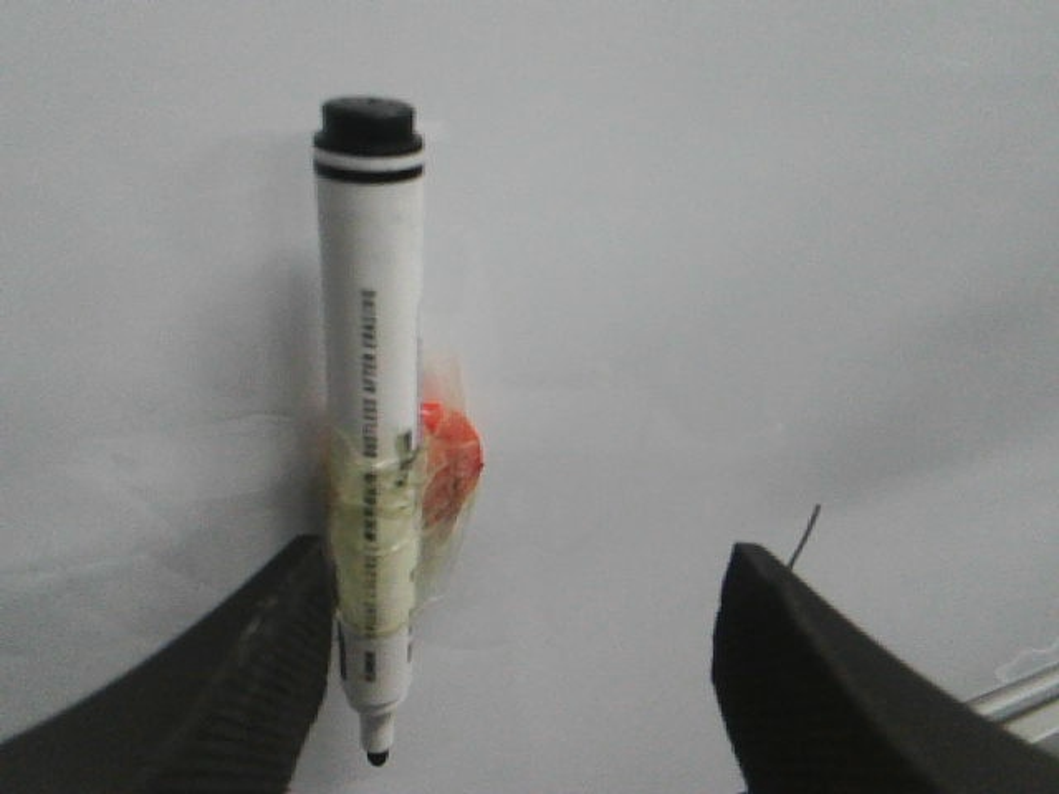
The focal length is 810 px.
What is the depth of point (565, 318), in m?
0.166
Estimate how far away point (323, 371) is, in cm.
14.9
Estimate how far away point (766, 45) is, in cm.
15.7
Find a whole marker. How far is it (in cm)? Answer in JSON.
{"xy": [369, 144], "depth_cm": 11.6}
